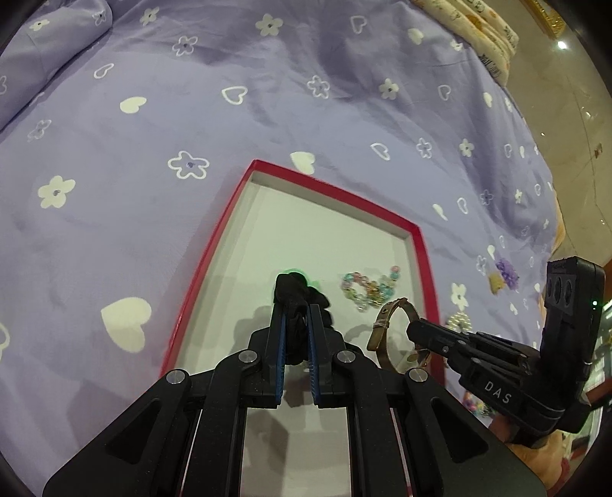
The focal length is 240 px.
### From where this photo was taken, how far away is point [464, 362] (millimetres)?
Roughly 110 millimetres.

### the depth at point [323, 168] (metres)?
Looks like 0.295 metres.

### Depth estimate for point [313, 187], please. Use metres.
0.246 metres, roughly.

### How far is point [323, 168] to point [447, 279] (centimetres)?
23.0 centimetres or so.

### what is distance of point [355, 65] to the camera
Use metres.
Around 0.300 metres.

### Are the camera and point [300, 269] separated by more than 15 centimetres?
Yep

